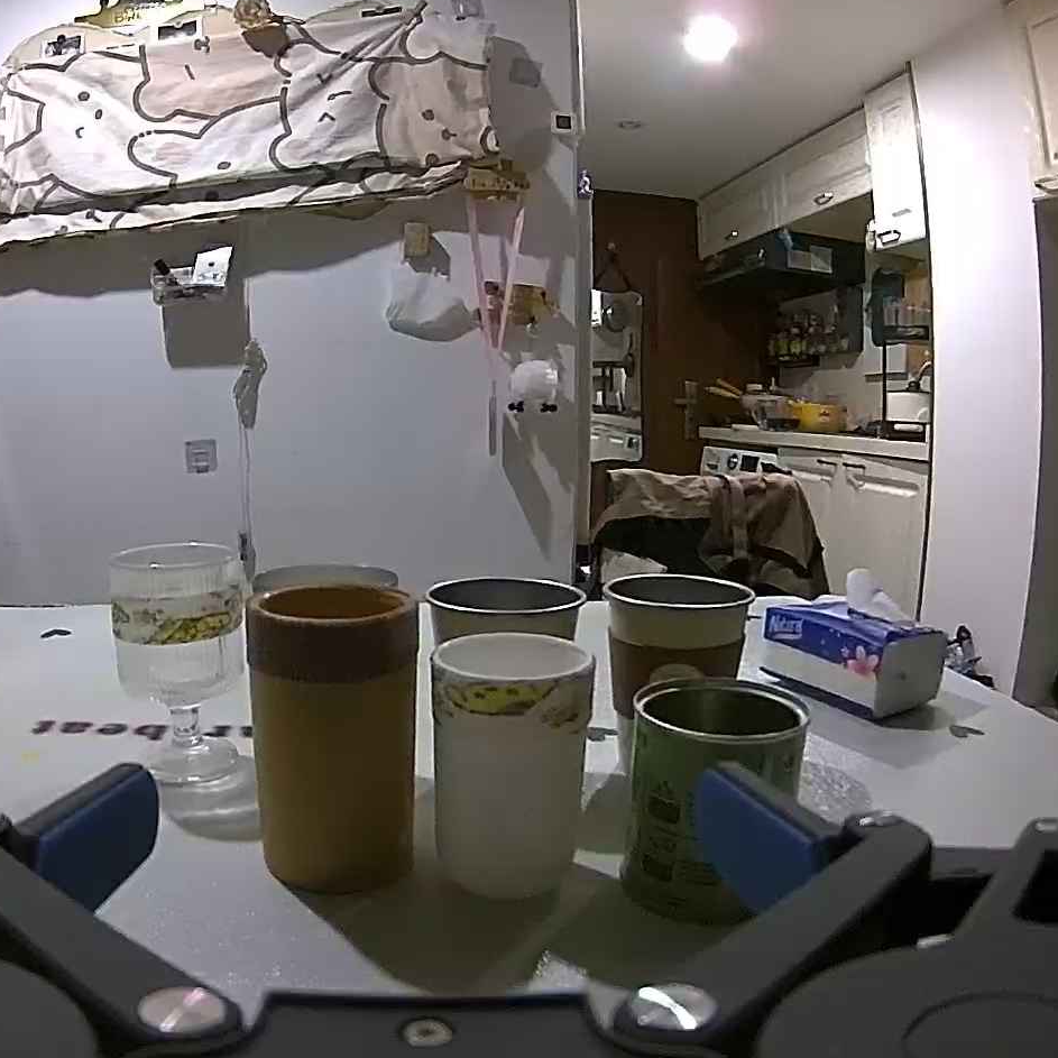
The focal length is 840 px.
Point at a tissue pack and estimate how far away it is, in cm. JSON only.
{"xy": [880, 668], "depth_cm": 49.0}
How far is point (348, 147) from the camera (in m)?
1.290
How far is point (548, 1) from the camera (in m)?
1.296
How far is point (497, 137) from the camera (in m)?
1.327
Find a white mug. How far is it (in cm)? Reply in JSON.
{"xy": [513, 693], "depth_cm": 29.6}
